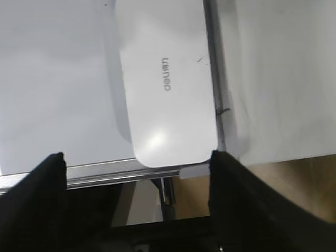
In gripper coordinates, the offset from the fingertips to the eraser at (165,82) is 2.2 cm to the right, 0.3 cm up and 9.6 cm forward.
